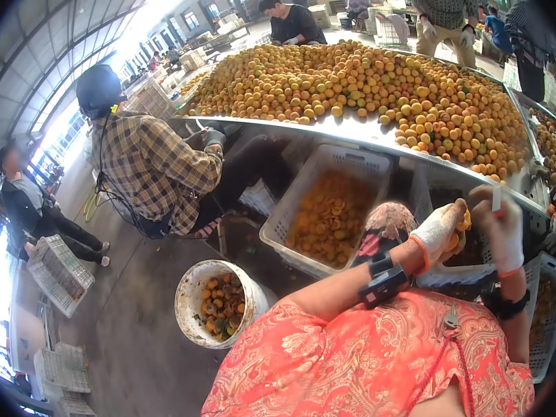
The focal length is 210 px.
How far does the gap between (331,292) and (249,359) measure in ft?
0.537

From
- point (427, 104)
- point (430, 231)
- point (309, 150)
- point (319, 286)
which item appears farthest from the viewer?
point (309, 150)

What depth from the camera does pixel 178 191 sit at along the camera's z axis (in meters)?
0.664

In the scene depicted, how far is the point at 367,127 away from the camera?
84.0cm

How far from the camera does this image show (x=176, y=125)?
153.4 centimetres

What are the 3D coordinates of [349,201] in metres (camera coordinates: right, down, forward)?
(0.332, -0.034, 0.958)

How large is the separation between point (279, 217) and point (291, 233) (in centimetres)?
12.6

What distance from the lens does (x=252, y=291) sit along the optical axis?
0.630m

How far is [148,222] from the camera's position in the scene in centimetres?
70.4

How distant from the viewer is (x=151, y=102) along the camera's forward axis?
1284 millimetres

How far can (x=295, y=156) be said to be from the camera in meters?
1.066

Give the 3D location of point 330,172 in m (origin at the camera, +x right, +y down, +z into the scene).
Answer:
(0.261, -0.179, 1.035)

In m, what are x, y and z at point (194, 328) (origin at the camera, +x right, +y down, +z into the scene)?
(-0.304, 0.443, 0.651)

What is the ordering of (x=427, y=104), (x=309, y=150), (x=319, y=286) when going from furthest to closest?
(x=309, y=150)
(x=427, y=104)
(x=319, y=286)

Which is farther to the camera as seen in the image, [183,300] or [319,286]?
[183,300]

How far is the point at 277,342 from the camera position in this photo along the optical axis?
18.8 centimetres

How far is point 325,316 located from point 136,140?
617 millimetres

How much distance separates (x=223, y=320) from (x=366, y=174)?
86.5 cm

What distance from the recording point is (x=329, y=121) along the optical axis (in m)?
0.901

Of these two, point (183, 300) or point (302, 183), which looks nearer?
point (183, 300)

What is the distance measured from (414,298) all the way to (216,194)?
2.245ft

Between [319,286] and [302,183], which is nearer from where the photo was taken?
[319,286]

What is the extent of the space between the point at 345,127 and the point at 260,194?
1.643ft
